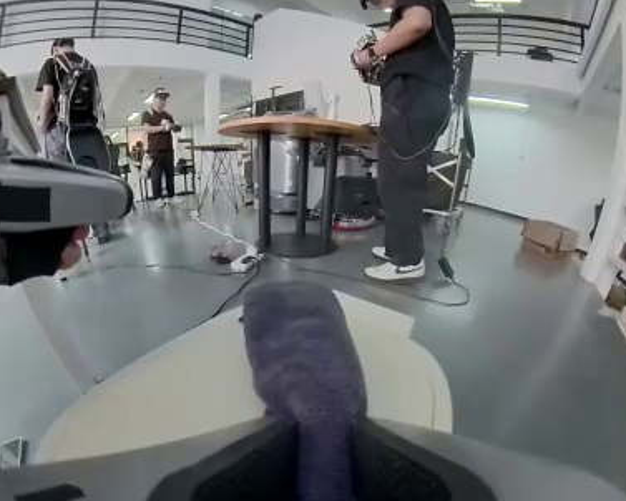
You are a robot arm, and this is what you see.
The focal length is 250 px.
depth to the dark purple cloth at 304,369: 101 mm.
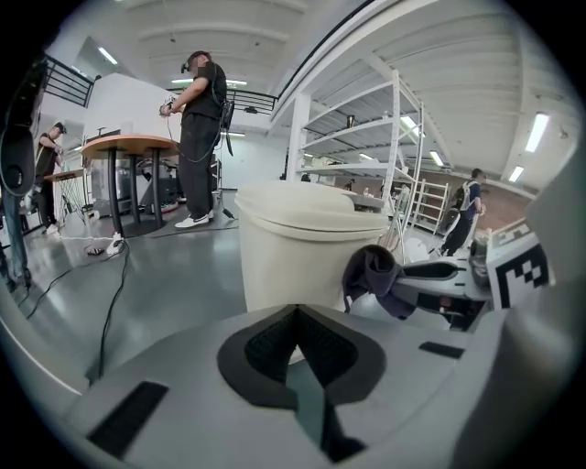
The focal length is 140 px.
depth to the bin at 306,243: 126 mm.
